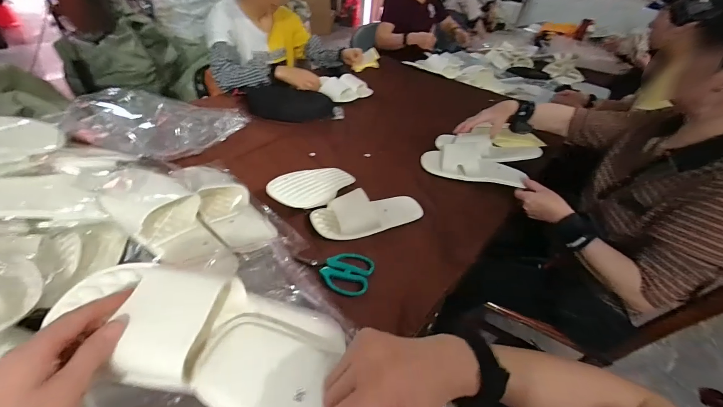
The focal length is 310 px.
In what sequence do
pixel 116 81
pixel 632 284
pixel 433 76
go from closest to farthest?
pixel 632 284 < pixel 433 76 < pixel 116 81

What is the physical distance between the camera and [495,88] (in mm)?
1425

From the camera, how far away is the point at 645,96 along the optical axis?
105.6cm

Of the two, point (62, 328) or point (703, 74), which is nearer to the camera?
point (62, 328)

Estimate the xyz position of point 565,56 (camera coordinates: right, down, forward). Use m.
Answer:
(1.319, -0.950, 2.028)

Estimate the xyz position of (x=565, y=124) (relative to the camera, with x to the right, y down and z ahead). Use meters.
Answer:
(0.605, -0.235, 0.927)

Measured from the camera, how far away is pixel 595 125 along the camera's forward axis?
915mm

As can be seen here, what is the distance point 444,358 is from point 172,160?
0.718 meters

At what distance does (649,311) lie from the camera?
67.7cm

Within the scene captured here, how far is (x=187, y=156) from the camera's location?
2.421ft

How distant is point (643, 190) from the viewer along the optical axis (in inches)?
26.83

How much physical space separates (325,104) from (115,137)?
582mm

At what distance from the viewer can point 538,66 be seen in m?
2.141

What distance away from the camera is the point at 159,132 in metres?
0.797

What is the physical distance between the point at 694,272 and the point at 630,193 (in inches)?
7.60

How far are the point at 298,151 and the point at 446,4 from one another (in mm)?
2151

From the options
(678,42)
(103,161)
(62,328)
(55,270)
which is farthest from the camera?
(678,42)

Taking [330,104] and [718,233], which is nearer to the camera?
[718,233]

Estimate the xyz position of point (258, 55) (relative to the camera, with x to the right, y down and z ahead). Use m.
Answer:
(-0.403, -0.578, 1.222)

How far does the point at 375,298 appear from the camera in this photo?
512mm

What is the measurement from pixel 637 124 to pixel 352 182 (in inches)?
29.11

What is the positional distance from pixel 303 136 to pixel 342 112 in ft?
0.712

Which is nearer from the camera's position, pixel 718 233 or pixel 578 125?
pixel 718 233
